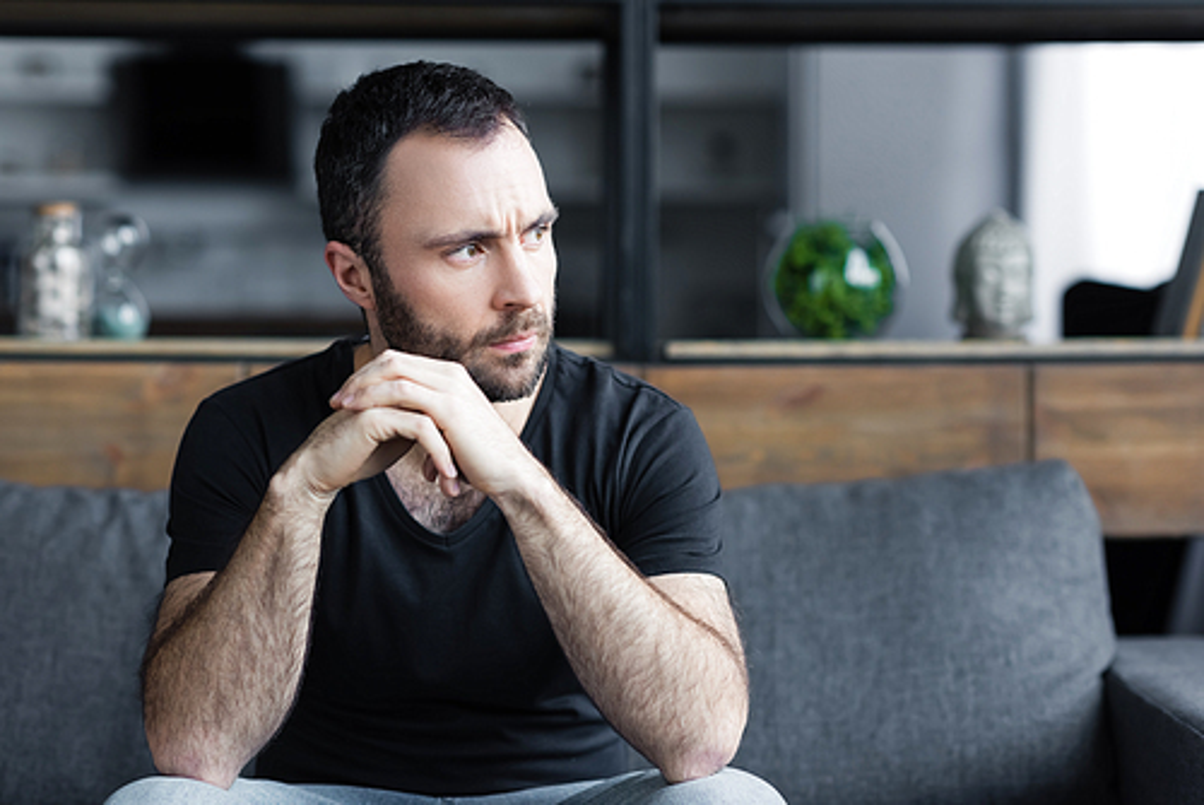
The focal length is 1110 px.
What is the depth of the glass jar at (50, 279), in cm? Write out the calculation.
Opposite edges: (60, 201), (53, 339)
True size ≈ 21.7 cm
Size in pixels = √((60 − 53)² + (339 − 201)²) = 138 px
Distance = focal length × true size ÷ size in pixels = 1110 × 21.7 ÷ 138 = 174.5 cm
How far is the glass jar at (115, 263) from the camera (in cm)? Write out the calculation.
Opposite edges: (124, 213), (121, 339)
True size ≈ 21.0 cm
Size in pixels = √((124 − 121)² + (339 − 213)²) = 126 px
Distance = focal length × true size ÷ size in pixels = 1110 × 21.0 ÷ 126 = 185.0 cm
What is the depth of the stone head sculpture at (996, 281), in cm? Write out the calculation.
Opposite edges: (999, 208), (998, 338)
True size ≈ 21.5 cm
Size in pixels = √((999 − 998)² + (338 − 208)²) = 130 px
Distance = focal length × true size ÷ size in pixels = 1110 × 21.5 ÷ 130 = 183.6 cm
